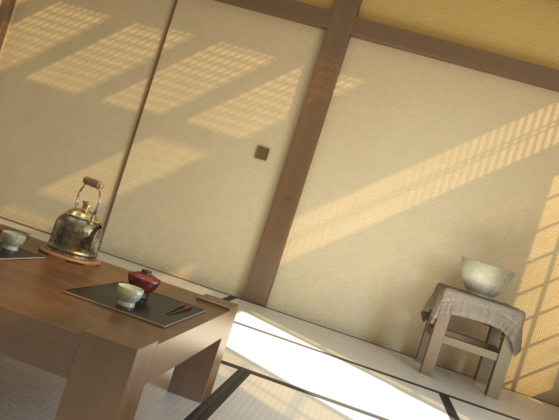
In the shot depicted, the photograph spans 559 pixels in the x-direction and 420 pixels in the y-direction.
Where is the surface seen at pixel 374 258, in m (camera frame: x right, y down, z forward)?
(0.73, 0.38, 4.77)

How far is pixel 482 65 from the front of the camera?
4659 mm

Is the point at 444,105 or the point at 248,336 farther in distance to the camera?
the point at 444,105

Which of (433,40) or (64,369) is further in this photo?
(433,40)

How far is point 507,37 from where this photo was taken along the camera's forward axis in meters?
4.71

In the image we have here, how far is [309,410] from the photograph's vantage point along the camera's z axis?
248 centimetres

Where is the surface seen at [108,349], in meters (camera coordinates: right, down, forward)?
(-0.36, 0.30, 1.33)

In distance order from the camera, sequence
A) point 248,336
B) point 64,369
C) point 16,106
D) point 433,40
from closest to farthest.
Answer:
point 64,369 → point 248,336 → point 433,40 → point 16,106

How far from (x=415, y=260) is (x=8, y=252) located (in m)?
3.37

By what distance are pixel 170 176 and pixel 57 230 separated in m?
2.90

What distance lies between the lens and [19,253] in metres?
1.98

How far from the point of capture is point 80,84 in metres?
5.25

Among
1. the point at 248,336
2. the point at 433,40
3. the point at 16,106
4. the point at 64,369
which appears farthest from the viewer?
the point at 16,106

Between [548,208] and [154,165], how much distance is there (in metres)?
3.09

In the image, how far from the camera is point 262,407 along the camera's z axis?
234 centimetres

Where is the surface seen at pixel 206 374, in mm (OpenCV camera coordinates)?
(-255, 578, 2176)

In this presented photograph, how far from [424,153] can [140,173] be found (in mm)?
2276

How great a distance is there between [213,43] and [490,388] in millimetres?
3330

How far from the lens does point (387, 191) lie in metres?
4.78

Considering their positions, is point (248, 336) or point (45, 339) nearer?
point (45, 339)

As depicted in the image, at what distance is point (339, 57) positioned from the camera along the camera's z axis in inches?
190

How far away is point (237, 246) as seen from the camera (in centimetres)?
495

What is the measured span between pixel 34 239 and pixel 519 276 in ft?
11.6
